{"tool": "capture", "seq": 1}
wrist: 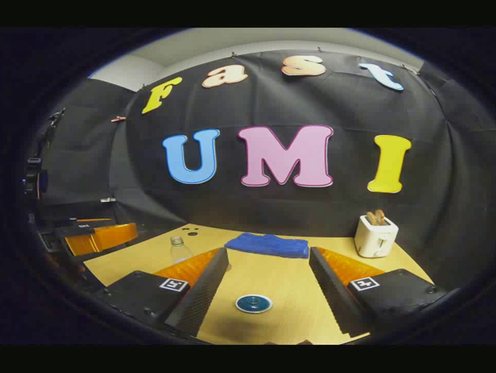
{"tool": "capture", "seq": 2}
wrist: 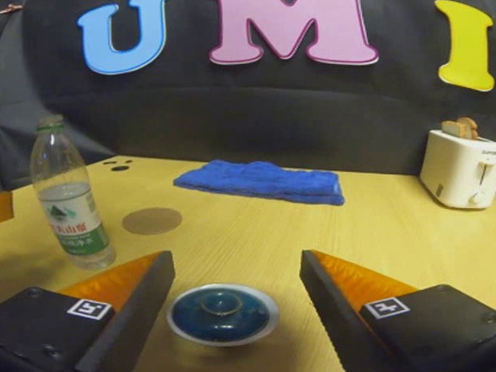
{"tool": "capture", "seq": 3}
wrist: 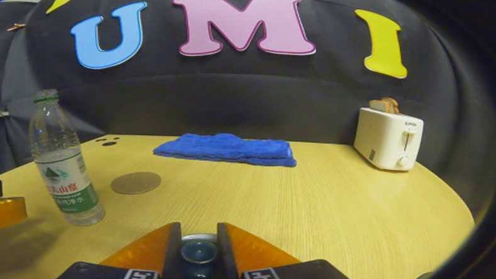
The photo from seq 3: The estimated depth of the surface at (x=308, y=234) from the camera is 23.8 cm.
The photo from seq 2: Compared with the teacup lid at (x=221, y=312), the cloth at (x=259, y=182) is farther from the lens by 34.3 cm.
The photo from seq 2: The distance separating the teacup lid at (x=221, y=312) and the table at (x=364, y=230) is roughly 28.7 cm.
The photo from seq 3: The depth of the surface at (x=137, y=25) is 48.7 cm.
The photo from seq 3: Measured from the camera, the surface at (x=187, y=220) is 25.1 cm away.
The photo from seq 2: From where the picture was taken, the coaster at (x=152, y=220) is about 41.2 cm away.
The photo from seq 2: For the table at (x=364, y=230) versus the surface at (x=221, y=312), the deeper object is the table at (x=364, y=230).
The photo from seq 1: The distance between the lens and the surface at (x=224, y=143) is 75.5 cm.
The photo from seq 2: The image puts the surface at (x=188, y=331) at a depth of 18.1 cm.
